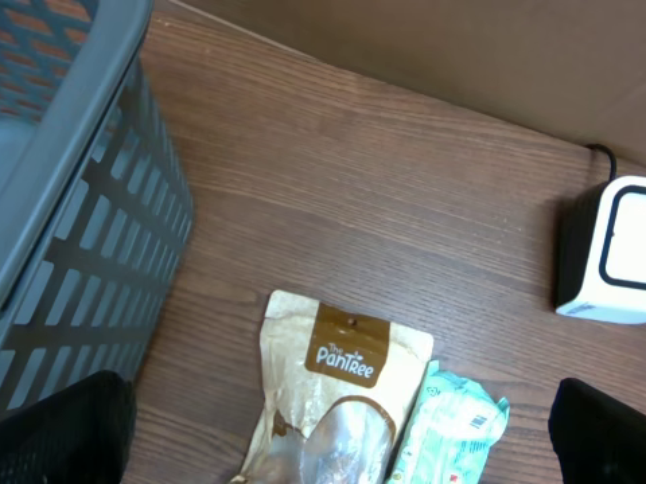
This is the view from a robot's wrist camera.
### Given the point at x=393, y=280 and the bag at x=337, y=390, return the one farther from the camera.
The point at x=393, y=280 lies farther out.

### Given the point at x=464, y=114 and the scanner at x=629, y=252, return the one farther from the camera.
The point at x=464, y=114 lies farther out.

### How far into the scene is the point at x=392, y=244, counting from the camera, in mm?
About 424mm from the camera.

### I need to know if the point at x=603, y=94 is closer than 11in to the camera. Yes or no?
No.

